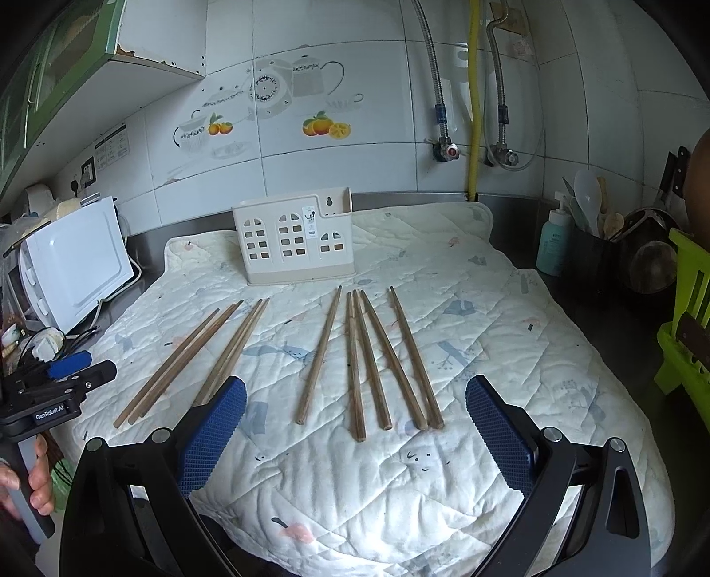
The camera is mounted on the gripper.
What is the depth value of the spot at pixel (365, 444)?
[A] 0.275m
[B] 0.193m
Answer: B
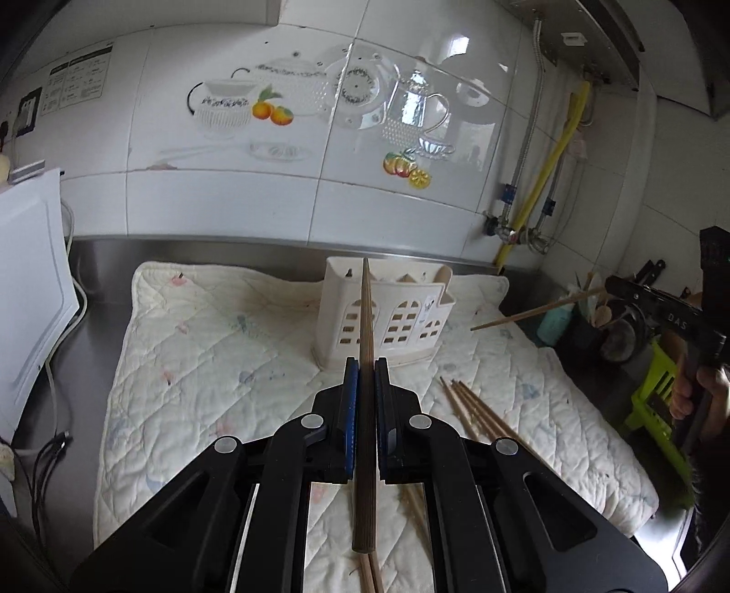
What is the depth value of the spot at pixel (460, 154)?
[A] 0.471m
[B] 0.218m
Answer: A
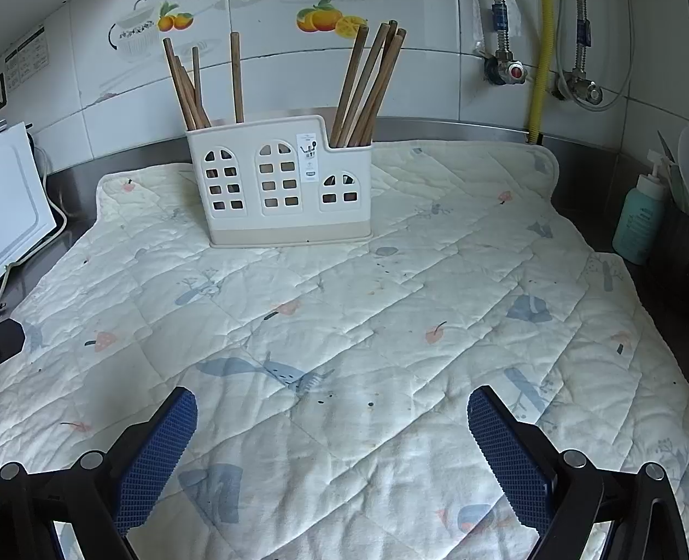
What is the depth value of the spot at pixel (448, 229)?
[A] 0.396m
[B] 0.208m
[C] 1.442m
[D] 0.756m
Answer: A
